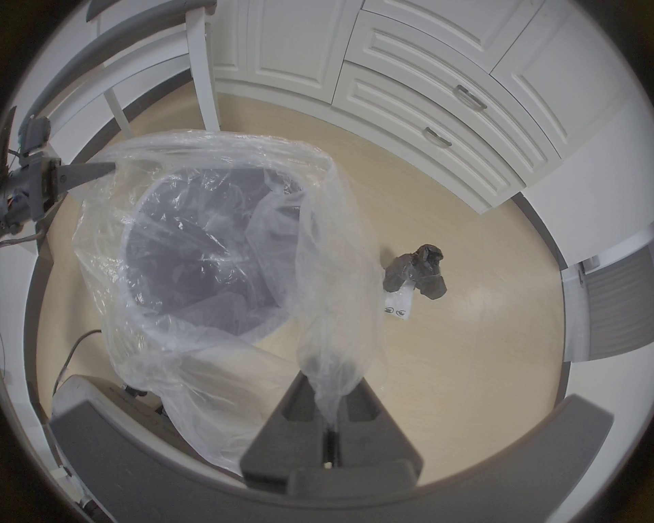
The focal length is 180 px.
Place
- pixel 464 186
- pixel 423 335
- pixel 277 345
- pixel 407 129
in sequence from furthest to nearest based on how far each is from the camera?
pixel 464 186 → pixel 407 129 → pixel 423 335 → pixel 277 345

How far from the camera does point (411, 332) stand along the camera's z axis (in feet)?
1.351

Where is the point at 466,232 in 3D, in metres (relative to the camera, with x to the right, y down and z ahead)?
(0.548, -0.115, 0.583)

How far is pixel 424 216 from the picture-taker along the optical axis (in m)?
0.549

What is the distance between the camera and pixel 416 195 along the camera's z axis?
1.885 ft

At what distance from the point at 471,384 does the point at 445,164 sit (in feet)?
2.561

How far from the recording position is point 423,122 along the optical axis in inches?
17.93

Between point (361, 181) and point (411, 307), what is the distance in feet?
1.333

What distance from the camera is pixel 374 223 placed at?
0.491 meters

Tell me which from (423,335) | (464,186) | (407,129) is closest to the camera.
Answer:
(423,335)

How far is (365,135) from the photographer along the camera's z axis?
607 mm

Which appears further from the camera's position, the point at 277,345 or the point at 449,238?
the point at 449,238

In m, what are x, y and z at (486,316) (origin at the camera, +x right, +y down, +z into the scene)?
(0.572, 0.194, 0.486)

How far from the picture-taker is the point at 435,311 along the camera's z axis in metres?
0.445

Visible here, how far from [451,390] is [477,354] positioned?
0.160 meters

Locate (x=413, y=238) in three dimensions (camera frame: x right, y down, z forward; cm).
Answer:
(26.5, -7.1, 50.5)

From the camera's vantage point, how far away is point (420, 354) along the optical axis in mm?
398

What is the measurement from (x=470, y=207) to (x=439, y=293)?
65.2 cm

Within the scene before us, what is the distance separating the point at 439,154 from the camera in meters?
0.526

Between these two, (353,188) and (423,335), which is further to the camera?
(353,188)

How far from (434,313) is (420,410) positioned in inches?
10.61

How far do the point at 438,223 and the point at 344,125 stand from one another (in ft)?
1.724

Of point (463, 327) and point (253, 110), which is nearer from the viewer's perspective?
point (463, 327)
